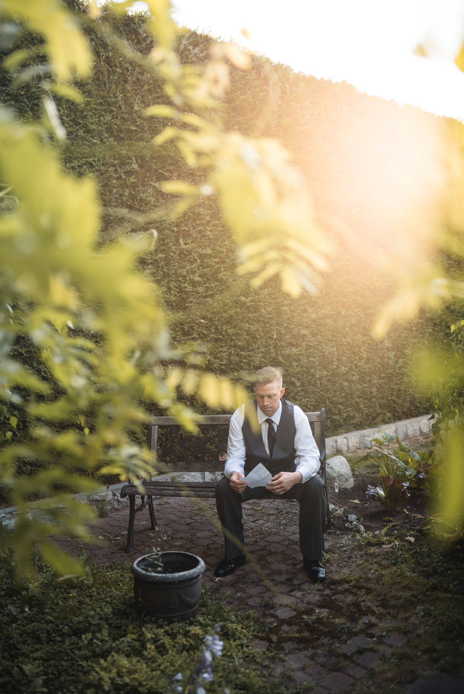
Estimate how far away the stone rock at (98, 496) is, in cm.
463.7
